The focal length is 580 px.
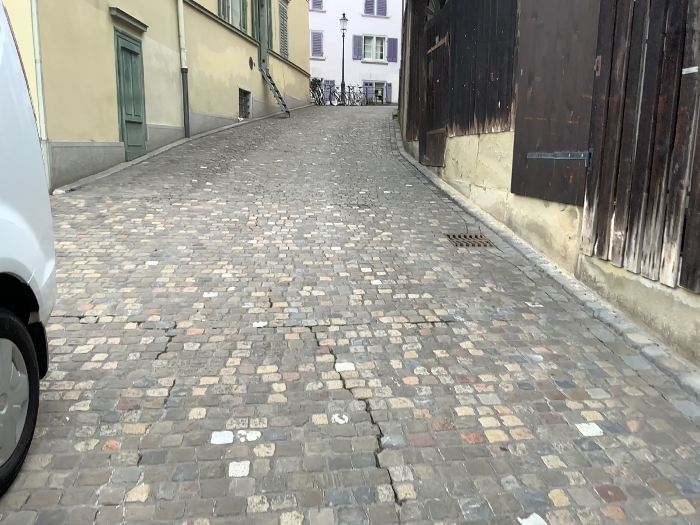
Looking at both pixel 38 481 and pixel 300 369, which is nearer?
pixel 38 481

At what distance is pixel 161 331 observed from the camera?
339cm

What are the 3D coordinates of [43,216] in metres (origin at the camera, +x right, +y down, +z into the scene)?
(-1.28, -0.20, 2.48)

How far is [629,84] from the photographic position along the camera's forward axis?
11.9 feet

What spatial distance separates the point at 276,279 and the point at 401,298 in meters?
0.98

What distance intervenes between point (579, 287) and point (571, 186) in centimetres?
77

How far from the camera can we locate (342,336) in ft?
11.2

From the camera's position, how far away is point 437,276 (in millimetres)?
4504

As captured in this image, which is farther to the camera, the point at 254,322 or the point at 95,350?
the point at 254,322

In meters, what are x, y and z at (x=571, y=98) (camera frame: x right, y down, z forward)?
(1.72, -1.24, 4.39)

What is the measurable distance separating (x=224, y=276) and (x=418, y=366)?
1912 millimetres

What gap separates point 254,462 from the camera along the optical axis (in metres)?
2.24

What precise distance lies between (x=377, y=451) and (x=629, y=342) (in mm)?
1898

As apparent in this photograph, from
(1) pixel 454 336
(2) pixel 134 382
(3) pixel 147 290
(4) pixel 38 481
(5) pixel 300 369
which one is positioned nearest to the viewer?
(4) pixel 38 481

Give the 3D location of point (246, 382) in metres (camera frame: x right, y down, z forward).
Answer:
(-0.48, 0.59, 2.84)

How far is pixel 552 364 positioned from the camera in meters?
3.11

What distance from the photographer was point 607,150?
3887mm

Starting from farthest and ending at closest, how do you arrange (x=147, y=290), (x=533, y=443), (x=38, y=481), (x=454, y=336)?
1. (x=147, y=290)
2. (x=454, y=336)
3. (x=533, y=443)
4. (x=38, y=481)

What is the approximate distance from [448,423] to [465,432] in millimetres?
84

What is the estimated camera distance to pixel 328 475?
7.16 ft

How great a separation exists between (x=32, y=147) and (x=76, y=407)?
1138 mm

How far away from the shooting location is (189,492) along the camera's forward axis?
207 centimetres

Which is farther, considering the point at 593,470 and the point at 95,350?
the point at 95,350
